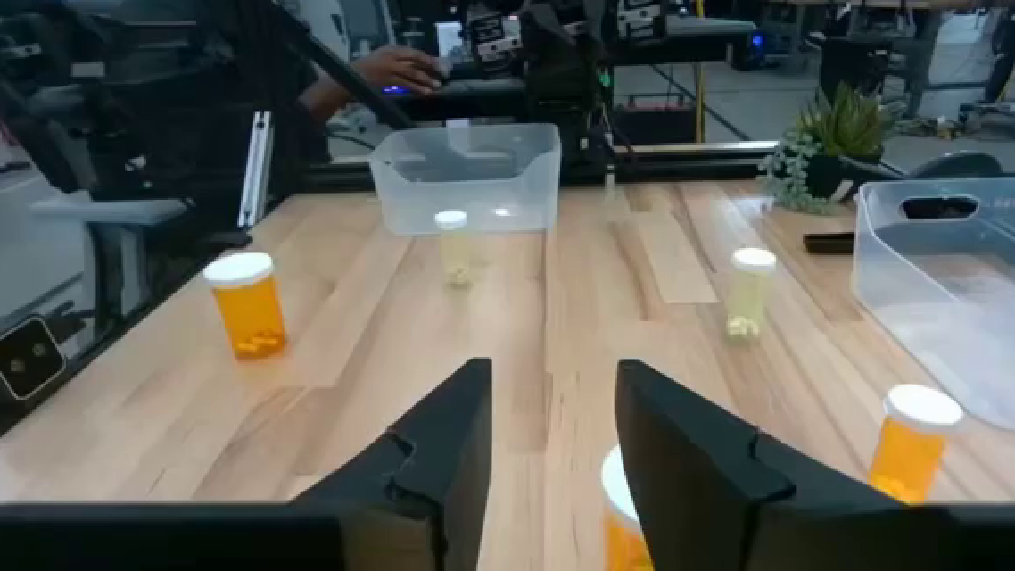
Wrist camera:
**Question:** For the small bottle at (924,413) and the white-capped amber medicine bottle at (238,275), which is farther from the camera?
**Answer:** white-capped amber medicine bottle

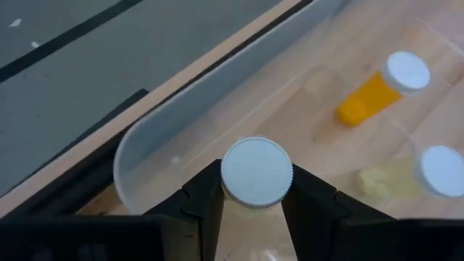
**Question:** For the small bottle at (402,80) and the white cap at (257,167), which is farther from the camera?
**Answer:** small bottle

